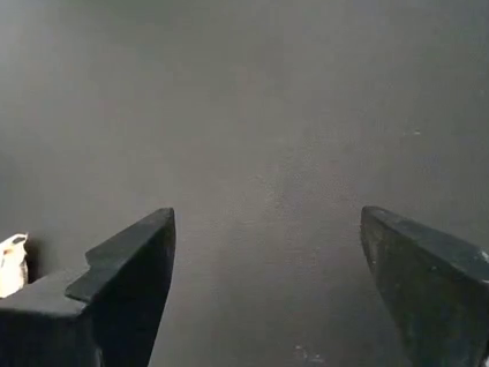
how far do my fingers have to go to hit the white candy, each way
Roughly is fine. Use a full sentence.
Using the gripper's own axes, the move from the fingertips to the white candy is 4 in left, 2 in down and 1 in forward.
